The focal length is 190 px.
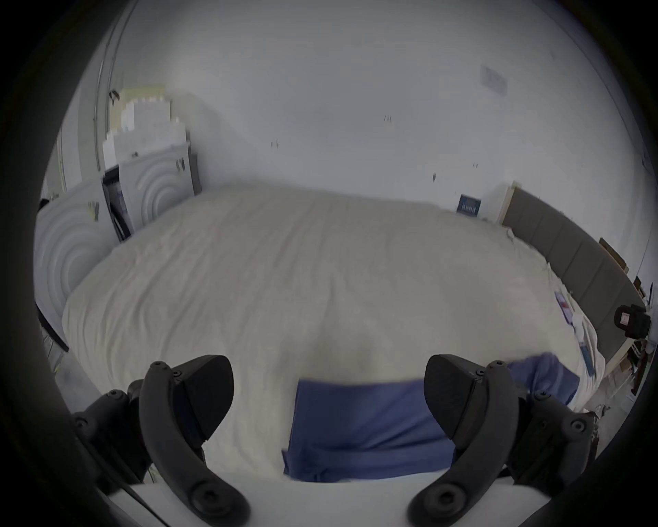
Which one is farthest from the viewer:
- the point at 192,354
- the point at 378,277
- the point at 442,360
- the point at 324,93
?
the point at 324,93

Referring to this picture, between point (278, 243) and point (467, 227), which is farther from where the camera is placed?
point (467, 227)

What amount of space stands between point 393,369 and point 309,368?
0.460 ft

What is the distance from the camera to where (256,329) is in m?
0.33

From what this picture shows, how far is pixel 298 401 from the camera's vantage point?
0.777ft

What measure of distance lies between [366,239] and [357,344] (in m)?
0.37

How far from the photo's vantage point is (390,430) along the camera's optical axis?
0.20m

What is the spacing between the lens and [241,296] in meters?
0.39

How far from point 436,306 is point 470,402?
16.09 inches

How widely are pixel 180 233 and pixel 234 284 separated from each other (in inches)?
15.98

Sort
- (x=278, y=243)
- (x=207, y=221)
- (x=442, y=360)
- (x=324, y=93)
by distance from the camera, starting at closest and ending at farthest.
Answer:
1. (x=442, y=360)
2. (x=278, y=243)
3. (x=207, y=221)
4. (x=324, y=93)

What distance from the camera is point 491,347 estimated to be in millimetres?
306

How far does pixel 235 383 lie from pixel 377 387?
22.4 centimetres

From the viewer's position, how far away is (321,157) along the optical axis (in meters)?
1.03

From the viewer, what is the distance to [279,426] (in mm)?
204

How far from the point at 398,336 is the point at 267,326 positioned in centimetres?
24.9

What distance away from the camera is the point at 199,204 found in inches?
31.91

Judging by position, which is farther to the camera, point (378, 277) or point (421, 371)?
point (378, 277)

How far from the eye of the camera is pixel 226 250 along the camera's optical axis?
51.1 cm

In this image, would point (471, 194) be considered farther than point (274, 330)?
Yes

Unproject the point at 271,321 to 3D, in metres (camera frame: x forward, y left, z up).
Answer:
(0.349, 0.110, -0.109)

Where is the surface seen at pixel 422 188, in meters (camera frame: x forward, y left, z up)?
(1.048, -0.568, 0.464)

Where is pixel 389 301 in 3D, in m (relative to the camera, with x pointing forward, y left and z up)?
(0.408, -0.131, -0.082)
